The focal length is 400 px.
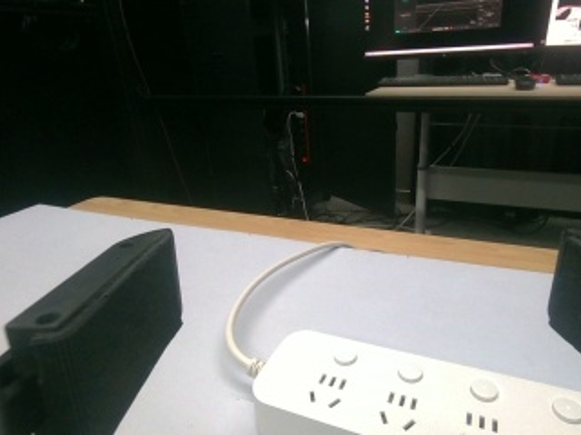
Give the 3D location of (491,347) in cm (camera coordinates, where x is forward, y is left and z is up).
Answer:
(28.2, -14.9, -9.7)

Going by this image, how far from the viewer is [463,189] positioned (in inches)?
66.04

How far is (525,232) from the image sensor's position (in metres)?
1.868

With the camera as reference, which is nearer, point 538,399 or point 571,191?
point 538,399

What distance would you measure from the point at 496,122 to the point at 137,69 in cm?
159.6

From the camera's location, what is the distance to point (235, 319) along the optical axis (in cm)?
30.9

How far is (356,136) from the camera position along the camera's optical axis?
6.819 feet

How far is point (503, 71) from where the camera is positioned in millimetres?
1410

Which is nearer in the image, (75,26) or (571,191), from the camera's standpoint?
(75,26)

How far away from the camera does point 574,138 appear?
1.716m

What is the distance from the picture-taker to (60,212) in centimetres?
63.3

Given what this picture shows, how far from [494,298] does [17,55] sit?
4.203 feet

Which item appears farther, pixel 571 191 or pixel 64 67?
pixel 571 191

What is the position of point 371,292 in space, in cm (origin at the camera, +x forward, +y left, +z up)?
(35.9, -7.5, -6.9)

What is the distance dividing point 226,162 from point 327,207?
73.1 cm

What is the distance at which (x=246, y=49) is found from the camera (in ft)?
4.936

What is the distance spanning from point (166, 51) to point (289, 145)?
0.750 metres

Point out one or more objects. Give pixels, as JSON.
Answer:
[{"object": "desk", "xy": [534, 89]}]
